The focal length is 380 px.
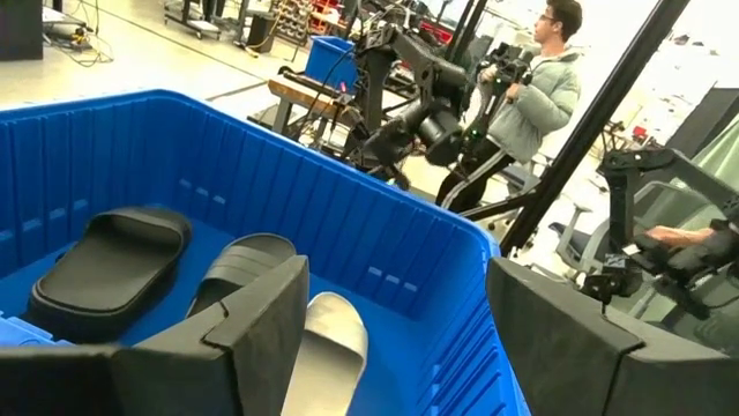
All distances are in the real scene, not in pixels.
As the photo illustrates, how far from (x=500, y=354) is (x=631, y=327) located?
30.7 cm

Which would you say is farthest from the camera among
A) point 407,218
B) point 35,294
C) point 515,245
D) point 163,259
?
point 515,245

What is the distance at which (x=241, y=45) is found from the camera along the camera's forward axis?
5.056 metres

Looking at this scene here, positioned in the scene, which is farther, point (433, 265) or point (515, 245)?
point (515, 245)

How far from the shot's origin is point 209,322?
0.216ft

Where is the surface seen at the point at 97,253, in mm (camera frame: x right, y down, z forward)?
(-285, 44, 385)

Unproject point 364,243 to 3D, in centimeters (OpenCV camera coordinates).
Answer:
(-1.2, 4.9, 58.6)

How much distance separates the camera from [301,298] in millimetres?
97

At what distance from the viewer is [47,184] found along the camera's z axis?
1.425ft

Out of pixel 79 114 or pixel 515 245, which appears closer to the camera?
pixel 79 114

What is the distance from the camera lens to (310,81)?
1.886 meters

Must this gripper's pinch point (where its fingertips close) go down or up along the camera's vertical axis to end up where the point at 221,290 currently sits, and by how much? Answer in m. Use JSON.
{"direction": "down", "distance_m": 0.063}

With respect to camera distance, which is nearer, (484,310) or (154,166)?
(484,310)

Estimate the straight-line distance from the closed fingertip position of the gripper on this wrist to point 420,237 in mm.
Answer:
458

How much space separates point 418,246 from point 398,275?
60mm

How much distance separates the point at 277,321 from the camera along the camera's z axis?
80 millimetres

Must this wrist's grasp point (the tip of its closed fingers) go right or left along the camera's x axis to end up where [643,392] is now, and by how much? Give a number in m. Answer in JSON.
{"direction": "right", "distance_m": 0.029}

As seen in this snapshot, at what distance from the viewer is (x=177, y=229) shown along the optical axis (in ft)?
1.472

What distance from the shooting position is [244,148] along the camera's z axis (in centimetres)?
57.5

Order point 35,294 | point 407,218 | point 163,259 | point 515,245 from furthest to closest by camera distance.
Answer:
point 515,245, point 407,218, point 163,259, point 35,294

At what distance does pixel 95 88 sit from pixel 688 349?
358.8 cm

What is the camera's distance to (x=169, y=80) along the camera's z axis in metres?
3.413

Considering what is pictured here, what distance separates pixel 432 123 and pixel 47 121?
0.522 m

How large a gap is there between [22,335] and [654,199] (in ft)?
8.945

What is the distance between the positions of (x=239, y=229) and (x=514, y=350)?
0.597 m

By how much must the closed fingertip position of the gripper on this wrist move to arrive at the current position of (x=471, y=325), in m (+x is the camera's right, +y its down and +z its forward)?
(0.106, 0.113, 0.326)

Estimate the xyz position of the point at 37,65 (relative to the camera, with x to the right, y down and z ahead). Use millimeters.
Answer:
(-2508, -1098, 2780)
